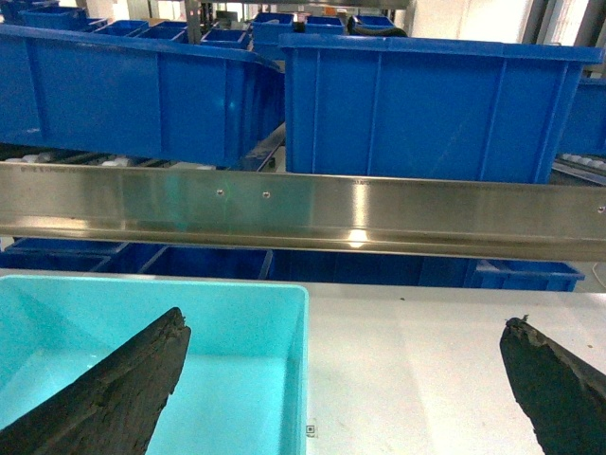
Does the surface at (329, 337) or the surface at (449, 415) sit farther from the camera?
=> The surface at (329, 337) is more distant.
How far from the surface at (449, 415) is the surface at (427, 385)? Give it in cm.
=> Around 3.9 cm, point to point.
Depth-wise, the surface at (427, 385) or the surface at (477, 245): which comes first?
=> It's the surface at (427, 385).
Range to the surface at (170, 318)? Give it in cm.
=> 9.3 cm from the camera.
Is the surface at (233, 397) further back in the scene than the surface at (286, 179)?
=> No.
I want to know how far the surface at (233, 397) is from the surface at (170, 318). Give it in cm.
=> Looks like 32.5 cm.
